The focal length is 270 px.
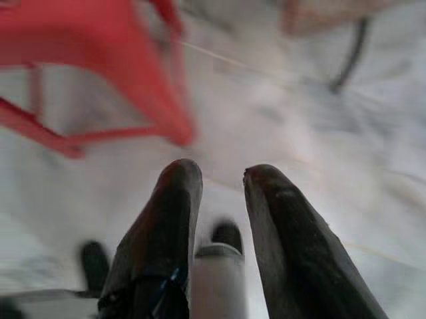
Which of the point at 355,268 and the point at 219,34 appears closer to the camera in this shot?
the point at 355,268

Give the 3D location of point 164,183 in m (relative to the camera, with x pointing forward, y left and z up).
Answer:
(0.077, 0.012, -0.009)

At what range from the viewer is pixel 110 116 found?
0.77 meters

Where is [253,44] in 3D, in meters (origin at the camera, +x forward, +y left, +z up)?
(0.748, -0.129, 0.303)

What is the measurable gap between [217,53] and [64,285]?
2.325 feet

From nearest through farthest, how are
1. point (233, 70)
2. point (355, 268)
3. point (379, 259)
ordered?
point (355, 268), point (379, 259), point (233, 70)

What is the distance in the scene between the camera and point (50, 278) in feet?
2.15

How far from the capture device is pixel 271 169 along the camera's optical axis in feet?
0.29

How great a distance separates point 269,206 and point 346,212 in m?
0.64

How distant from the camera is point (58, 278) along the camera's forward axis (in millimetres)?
652

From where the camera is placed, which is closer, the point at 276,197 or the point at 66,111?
the point at 276,197

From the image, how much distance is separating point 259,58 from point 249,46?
0.05 m

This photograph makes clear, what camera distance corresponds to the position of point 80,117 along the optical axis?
775 mm

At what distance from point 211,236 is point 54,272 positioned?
1.304 ft

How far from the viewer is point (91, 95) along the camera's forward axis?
78.5 cm

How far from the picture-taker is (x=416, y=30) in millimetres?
702

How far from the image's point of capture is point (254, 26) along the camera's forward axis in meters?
0.76

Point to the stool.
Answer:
(86,39)
